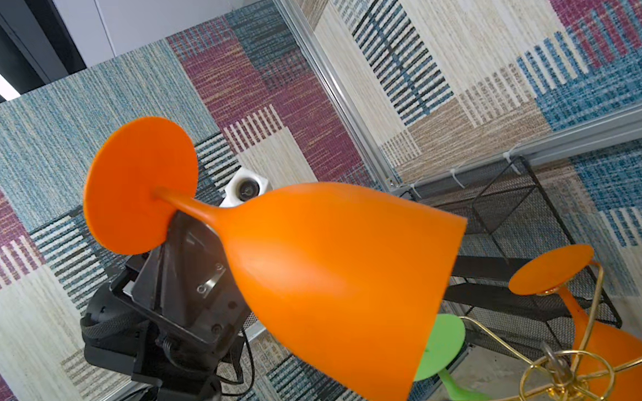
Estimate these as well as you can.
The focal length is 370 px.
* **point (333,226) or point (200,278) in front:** point (333,226)
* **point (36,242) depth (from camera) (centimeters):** 67.8
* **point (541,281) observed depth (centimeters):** 31.9
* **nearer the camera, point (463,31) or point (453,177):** point (463,31)
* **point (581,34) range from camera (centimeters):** 45.4
